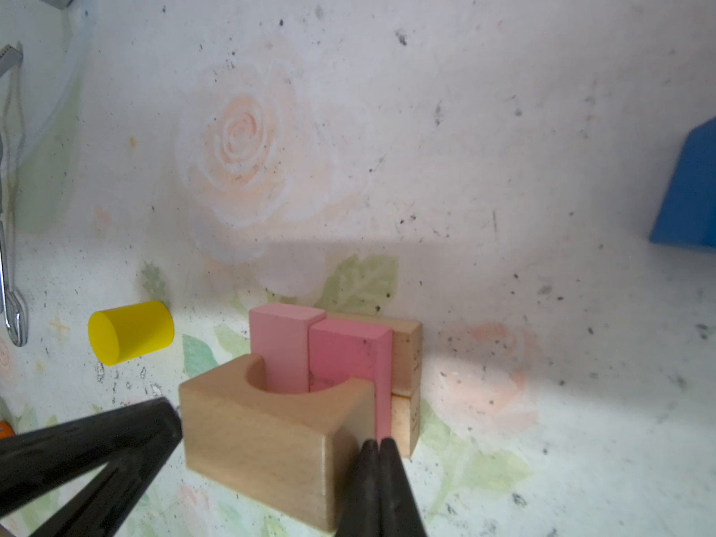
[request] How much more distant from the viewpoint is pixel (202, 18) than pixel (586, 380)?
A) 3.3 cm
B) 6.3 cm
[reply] B
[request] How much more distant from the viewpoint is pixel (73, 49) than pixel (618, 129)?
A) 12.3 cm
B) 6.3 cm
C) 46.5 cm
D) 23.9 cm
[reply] A
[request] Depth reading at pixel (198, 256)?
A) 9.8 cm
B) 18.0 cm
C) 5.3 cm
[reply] B
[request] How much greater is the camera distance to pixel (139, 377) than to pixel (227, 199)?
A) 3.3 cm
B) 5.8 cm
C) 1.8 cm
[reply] B
